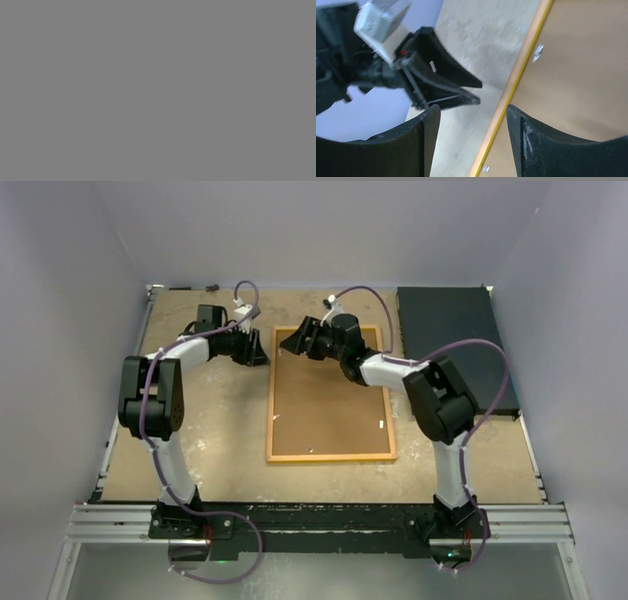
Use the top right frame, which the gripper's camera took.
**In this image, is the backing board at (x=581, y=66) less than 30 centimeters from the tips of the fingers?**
yes

